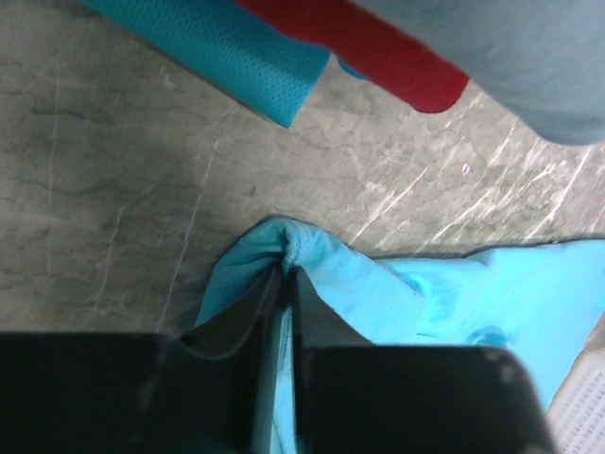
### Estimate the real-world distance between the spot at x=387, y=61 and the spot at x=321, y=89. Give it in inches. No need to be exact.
About 3 in

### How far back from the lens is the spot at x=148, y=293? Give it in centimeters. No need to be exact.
About 13 cm

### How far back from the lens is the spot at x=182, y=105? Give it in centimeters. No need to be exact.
About 11 cm

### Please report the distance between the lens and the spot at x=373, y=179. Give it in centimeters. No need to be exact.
About 17 cm

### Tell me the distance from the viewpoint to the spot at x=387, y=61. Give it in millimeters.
About 68 mm

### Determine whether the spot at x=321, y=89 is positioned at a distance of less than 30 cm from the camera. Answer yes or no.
Yes

